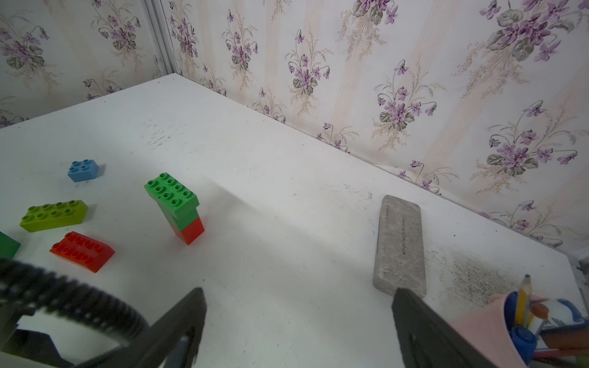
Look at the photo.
Question: Tell me if the green brick is further right than the fingers.
Answer: No

Question: How far away is the grey rectangular block from the hand's fingertips? Measure in millimeters.
Answer: Approx. 281 millimetres

